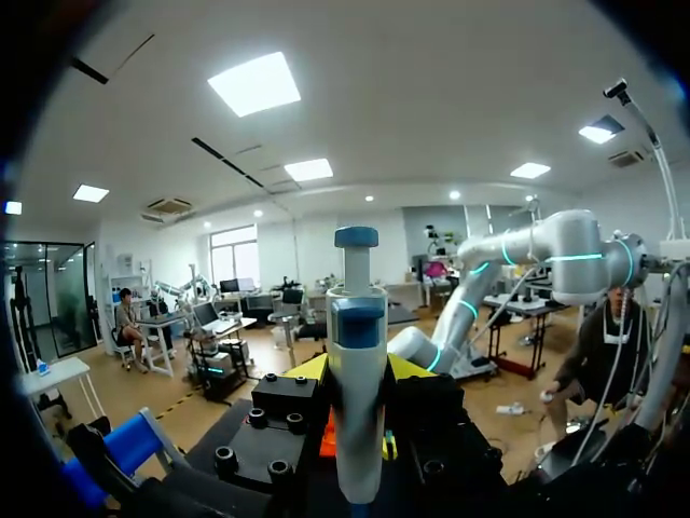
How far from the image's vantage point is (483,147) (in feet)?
7.964

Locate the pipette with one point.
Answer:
[356,409]

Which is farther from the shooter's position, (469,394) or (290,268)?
(290,268)

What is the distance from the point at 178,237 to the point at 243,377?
4284 mm

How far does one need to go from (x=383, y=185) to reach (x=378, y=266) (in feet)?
6.687

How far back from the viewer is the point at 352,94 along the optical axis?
1526 millimetres

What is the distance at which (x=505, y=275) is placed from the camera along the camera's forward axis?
3877 mm

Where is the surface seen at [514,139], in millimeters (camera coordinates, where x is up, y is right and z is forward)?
(1673, 2044, 2056)

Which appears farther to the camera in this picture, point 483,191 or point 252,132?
point 483,191

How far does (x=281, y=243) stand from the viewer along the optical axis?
17.373 ft

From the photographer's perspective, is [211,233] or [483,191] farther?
[211,233]

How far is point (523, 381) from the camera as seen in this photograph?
1.592 metres

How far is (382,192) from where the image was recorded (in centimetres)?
418.3

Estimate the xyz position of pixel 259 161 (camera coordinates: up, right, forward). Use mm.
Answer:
(1376, -1222, 2490)

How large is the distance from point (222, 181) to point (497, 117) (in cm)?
365.1

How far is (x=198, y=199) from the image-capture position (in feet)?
10.341

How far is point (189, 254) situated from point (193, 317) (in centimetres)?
366.3

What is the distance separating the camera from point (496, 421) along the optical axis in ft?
3.950
